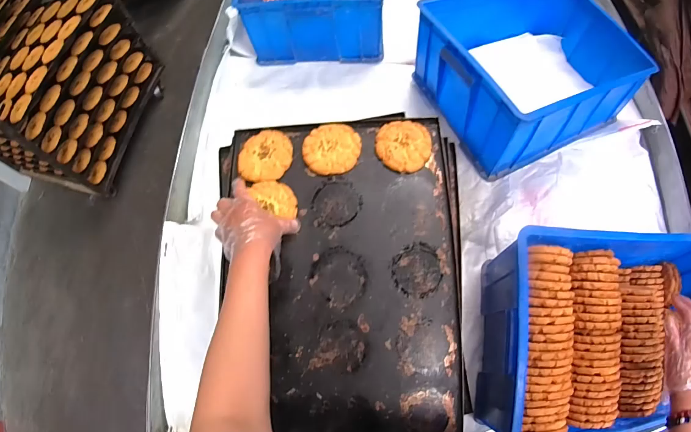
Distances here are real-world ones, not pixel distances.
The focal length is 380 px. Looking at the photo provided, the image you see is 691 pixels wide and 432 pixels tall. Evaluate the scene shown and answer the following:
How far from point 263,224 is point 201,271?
25.7 cm

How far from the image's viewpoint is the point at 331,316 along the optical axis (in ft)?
1.971

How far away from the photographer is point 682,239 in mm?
510

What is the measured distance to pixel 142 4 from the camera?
1.669 m

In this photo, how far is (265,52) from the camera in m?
0.880

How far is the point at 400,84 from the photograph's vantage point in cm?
89.4

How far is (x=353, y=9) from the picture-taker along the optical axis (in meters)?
0.745

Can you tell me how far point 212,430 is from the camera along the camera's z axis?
13.25 inches

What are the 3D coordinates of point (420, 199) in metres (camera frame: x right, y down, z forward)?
(0.130, -0.029, 0.645)

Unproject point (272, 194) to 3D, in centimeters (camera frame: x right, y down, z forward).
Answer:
(-12.8, -3.8, 65.4)

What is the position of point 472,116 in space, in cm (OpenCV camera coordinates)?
(24.7, -19.2, 68.6)

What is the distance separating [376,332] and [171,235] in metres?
0.414

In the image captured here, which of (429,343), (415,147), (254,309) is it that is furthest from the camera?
(415,147)

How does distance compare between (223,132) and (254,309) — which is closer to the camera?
(254,309)

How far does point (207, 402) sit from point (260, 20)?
2.531 ft

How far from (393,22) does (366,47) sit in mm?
156

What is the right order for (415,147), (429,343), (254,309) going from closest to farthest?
(254,309), (429,343), (415,147)

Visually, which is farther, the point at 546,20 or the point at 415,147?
the point at 546,20

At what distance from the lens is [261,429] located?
0.362 meters

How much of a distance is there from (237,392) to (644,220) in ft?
3.130

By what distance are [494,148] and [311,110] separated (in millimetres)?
419

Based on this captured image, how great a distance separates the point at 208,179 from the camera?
0.772 m
